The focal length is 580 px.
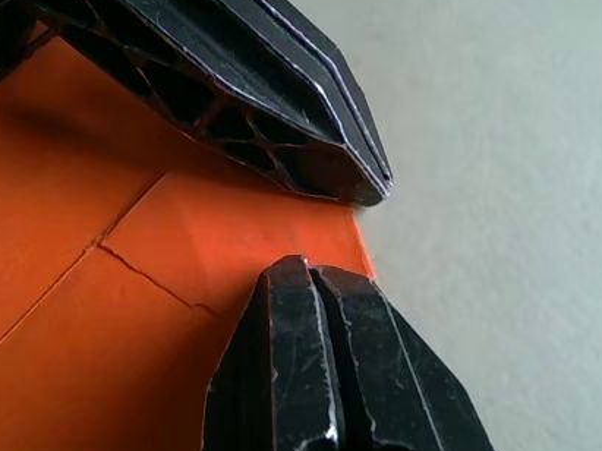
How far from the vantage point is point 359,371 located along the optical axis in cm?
6.6

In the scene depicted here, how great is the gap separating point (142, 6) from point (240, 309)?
0.175 feet

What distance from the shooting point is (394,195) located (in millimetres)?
125

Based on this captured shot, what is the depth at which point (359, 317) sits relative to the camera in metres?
0.076

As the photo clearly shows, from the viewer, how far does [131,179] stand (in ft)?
0.369

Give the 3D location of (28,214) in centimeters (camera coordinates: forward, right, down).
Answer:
(10.2, -5.0, -0.2)

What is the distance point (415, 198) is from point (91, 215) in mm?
67

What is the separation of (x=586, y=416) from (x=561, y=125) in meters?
0.076

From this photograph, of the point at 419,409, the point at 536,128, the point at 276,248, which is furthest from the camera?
the point at 536,128

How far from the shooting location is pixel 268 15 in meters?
0.102

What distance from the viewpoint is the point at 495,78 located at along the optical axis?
0.154m

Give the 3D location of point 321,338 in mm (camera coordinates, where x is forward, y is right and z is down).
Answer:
(71, 2, 14)

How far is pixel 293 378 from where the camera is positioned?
0.064 metres

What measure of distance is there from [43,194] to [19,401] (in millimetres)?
39

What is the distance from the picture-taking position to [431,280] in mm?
115

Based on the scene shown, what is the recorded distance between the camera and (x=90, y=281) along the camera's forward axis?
9.7 cm

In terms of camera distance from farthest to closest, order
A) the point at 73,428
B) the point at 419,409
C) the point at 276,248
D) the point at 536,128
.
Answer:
1. the point at 536,128
2. the point at 276,248
3. the point at 73,428
4. the point at 419,409

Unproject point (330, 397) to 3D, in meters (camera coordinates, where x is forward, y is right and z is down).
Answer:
(0.063, 0.003, 0.019)

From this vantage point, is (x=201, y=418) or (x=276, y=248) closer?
(x=201, y=418)

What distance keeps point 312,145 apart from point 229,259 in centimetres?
2.6

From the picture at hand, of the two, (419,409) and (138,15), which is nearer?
(419,409)

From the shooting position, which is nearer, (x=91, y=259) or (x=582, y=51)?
(x=91, y=259)

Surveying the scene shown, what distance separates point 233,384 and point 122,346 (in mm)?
33
